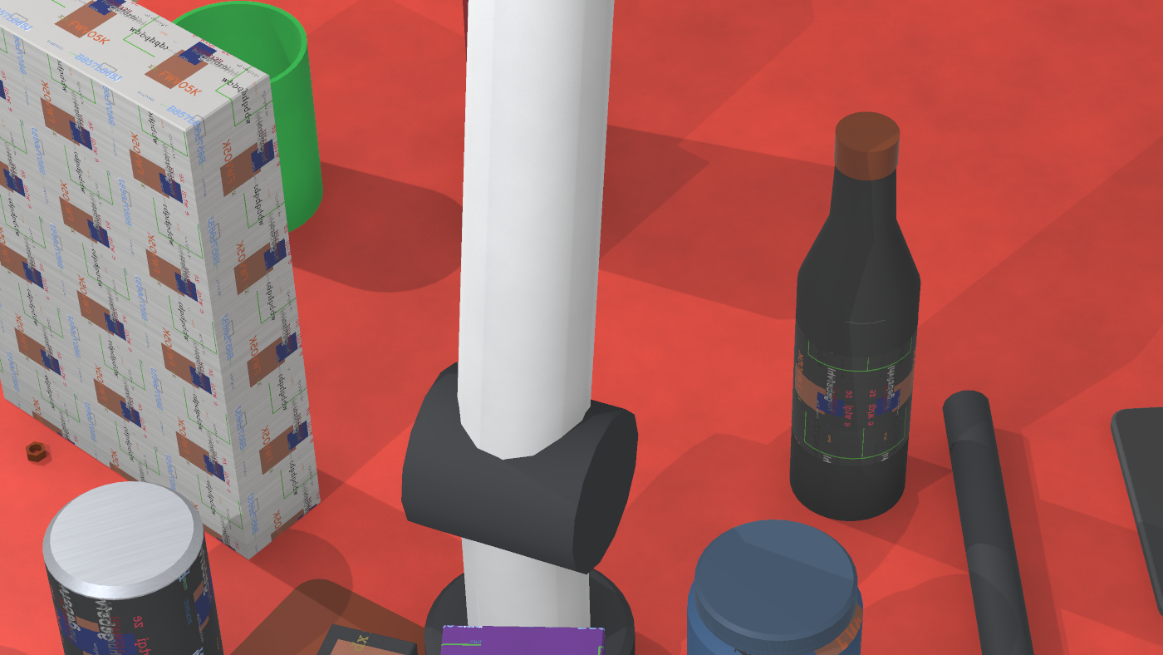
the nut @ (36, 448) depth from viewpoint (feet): 5.0
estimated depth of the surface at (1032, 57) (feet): 5.8
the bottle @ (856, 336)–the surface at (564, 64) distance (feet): 0.9
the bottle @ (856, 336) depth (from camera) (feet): 4.6
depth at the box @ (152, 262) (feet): 4.5
